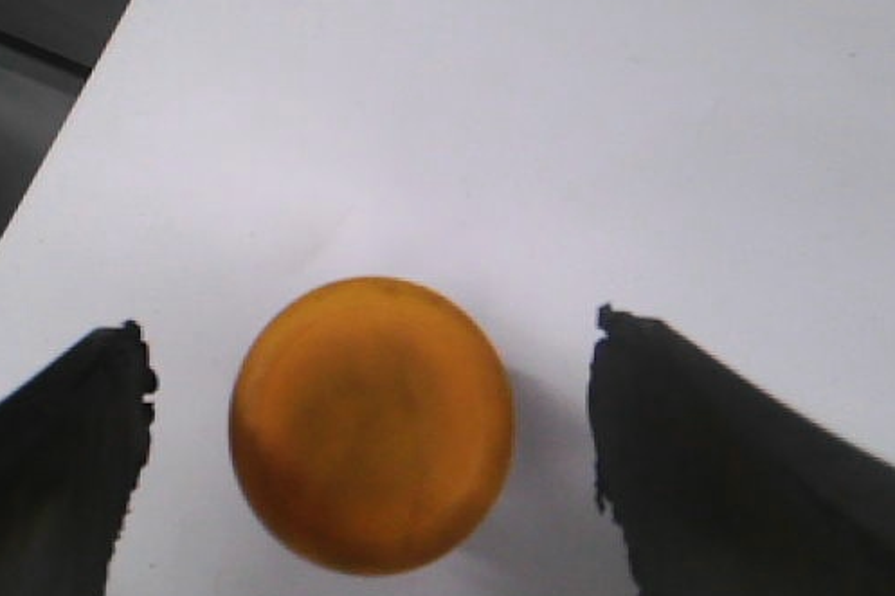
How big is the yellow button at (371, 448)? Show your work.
Real size ≈ 3.7 cm
Edge pixels: (371, 278), (371, 573)
Apparent size = 573 − 278 = 295 px
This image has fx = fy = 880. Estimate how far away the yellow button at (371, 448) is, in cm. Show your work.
Depth = focal length × real size / apparent size = 880 × 3.7 / 295 = 11.0 cm
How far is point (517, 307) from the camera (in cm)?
19.3
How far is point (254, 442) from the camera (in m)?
0.116
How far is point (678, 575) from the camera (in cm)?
9.6
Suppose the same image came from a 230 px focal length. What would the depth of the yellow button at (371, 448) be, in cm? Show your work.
Depth = focal length × real size / apparent size = 230 × 3.7 / 295 = 2.9 cm
